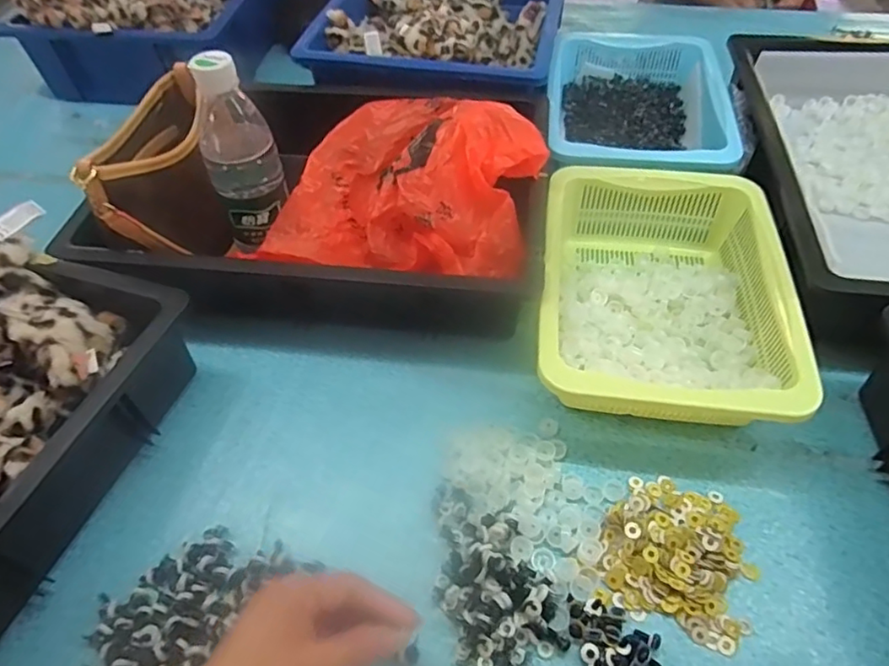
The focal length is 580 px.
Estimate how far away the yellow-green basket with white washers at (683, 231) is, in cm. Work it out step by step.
Edge pixels: (537, 342), (812, 344)
True size: about 25.5 cm
Size in the image = sqrt((812 - 537)^2 + (344 - 342)^2) = 275 px
Distance = focal length * true size / size in the image = 580 * 25.5 / 275 = 53.8 cm
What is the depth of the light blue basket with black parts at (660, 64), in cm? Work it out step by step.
Edge pixels: (548, 101), (732, 102)
True size: about 23.1 cm
Size in the image = sqrt((732 - 548)^2 + (102 - 101)^2) = 184 px
Distance = focal length * true size / size in the image = 580 * 23.1 / 184 = 72.8 cm
